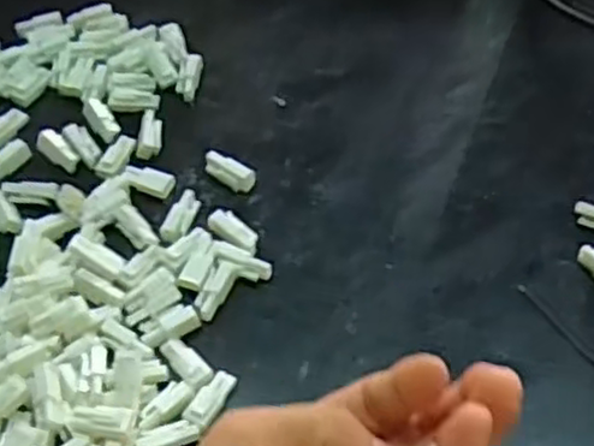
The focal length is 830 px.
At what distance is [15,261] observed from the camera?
0.35m

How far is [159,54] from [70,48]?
2.01 inches

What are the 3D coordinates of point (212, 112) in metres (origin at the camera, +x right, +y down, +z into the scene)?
(-0.044, -0.057, 0.427)

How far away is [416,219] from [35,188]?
181mm

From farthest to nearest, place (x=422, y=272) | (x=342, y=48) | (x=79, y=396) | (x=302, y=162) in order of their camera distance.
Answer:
(x=342, y=48) > (x=302, y=162) > (x=422, y=272) > (x=79, y=396)

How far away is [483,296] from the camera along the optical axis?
1.174 feet

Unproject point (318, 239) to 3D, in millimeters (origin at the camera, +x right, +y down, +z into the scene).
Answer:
(9, 8, 378)

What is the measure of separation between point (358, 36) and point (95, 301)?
210mm

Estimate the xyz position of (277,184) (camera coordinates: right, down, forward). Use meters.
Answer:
(-0.010, -0.018, 0.398)

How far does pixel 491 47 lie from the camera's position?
0.45m

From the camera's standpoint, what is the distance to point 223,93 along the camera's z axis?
0.44 m

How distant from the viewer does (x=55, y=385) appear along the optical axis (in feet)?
1.06

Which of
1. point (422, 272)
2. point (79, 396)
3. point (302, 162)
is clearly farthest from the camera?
point (302, 162)

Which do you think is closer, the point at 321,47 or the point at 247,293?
the point at 247,293

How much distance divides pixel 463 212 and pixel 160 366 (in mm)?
153

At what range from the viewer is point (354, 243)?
376 millimetres

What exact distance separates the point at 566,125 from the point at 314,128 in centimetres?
12.2

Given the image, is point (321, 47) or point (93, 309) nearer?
point (93, 309)

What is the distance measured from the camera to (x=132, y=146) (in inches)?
16.12

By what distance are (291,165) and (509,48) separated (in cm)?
13.6

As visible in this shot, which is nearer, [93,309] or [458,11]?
[93,309]

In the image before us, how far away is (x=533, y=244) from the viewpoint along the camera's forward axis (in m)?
0.37

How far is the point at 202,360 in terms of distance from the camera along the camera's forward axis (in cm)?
33.8
